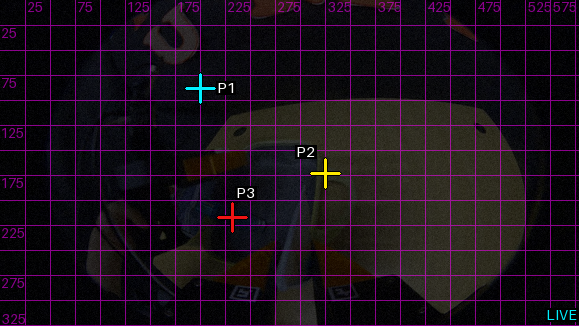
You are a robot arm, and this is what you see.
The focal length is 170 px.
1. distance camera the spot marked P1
Maybe 53.6 centimeters.
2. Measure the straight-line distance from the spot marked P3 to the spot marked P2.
Estimated: 20.9 centimeters.
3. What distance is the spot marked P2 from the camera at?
The camera is 32.0 centimeters from the spot marked P2.
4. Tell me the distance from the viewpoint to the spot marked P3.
30.2 centimeters.
